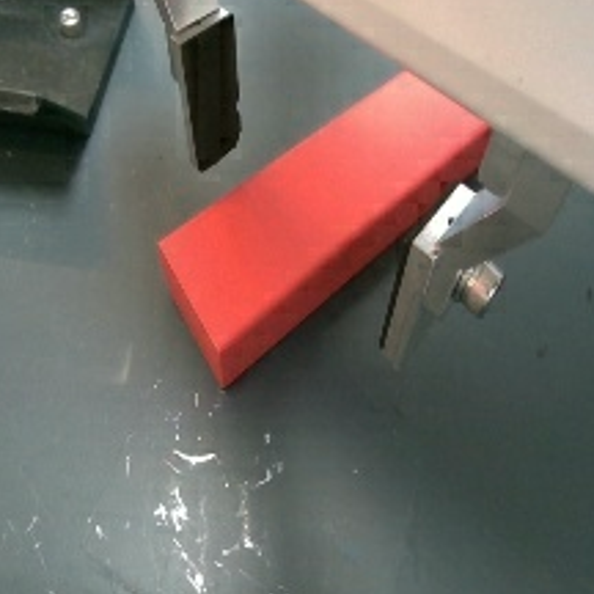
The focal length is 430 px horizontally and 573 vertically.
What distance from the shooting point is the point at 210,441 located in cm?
14.7

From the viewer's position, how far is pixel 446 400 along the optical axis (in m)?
0.160

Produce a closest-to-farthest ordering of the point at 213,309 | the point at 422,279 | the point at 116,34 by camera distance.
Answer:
the point at 422,279 → the point at 213,309 → the point at 116,34

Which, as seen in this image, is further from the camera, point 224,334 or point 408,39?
point 224,334

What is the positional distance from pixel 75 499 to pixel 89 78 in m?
0.148

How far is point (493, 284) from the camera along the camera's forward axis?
0.372ft

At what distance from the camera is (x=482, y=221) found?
9.9 cm

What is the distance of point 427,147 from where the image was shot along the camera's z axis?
0.174 m

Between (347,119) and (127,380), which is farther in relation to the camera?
(347,119)

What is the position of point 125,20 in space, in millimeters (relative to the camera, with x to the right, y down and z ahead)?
(-91, -110, 225)

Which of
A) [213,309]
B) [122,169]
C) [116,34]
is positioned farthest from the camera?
[116,34]

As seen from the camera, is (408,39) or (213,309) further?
(213,309)

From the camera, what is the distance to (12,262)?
0.168 metres

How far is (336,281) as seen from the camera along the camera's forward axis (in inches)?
6.42

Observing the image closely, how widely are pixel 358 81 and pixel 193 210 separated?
0.103 meters

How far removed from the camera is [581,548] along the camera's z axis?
144 mm

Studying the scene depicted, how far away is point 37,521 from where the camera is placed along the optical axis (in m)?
0.133

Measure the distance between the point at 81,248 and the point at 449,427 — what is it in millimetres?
154

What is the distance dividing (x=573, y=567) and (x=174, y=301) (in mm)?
153

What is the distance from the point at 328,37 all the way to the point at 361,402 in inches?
6.25

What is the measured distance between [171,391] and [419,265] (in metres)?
0.092

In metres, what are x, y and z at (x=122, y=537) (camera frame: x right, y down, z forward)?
(-0.056, 0.058, 0.133)

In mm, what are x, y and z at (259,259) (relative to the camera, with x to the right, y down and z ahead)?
(-13, -9, 147)
